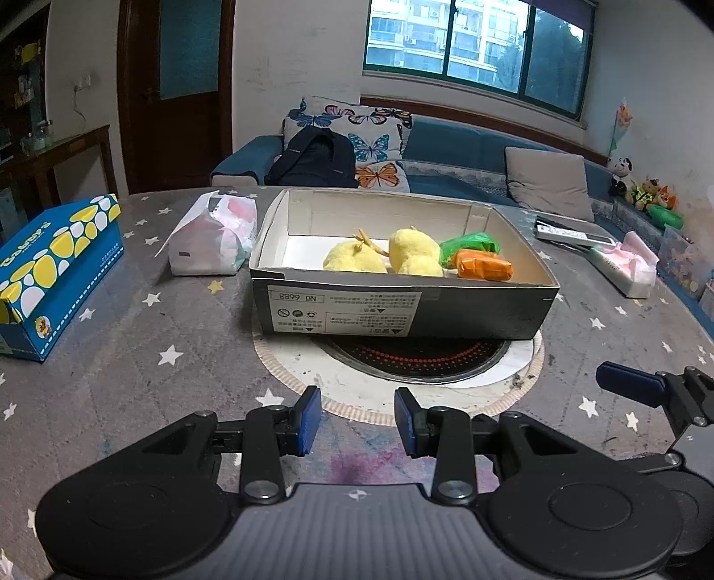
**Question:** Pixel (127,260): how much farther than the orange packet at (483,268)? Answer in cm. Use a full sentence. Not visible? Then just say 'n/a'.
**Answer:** The camera's distance to pixel (127,260) is greater than its distance to the orange packet at (483,268) by 10.7 centimetres.

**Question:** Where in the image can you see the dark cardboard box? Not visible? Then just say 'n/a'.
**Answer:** (401,307)

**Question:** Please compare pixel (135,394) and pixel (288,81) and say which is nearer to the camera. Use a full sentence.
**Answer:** Of the two, pixel (135,394) and pixel (288,81), the one nearest the camera is pixel (135,394).

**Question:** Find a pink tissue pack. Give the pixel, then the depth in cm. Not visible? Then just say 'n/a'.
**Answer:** (629,272), 39.8 centimetres

